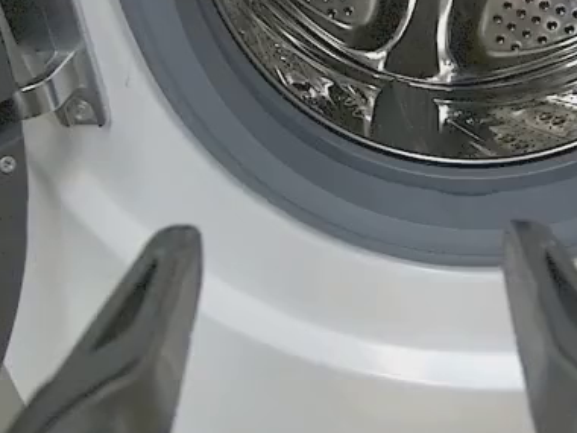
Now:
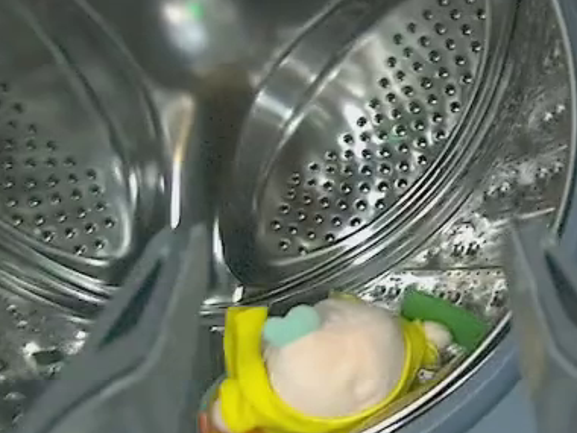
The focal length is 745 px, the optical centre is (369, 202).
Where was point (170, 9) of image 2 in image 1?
out of view
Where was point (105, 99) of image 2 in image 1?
out of view
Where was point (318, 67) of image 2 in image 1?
out of view
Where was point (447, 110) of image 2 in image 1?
out of view
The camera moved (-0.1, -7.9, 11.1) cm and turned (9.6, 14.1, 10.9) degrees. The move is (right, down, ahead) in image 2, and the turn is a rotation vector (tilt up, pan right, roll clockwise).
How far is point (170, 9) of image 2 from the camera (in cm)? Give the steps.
In image 1: out of view, so can't triangulate
Depth by eye ≈ 54.1 cm
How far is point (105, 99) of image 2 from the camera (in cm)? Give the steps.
In image 1: out of view, so can't triangulate
Depth by eye ≈ 56.6 cm
